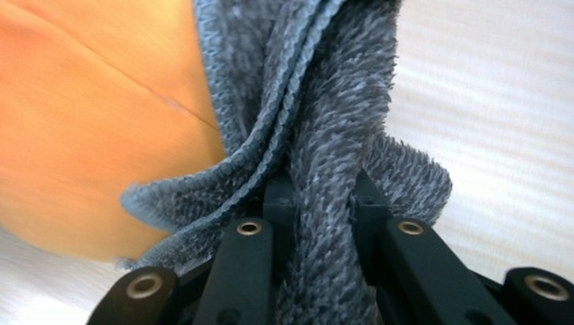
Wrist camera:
the spot at x=113, y=182 depth (from camera) (millimeters): 92
the spot at x=481, y=229 z distance from camera (millimeters): 154
the spot at x=192, y=138 depth value (millimeters): 91
depth at the spot at x=276, y=34 (millimeters): 81
viewer distance to the spot at x=466, y=225 (millimeters): 155
the spot at x=321, y=184 z distance from camera (millimeters): 77
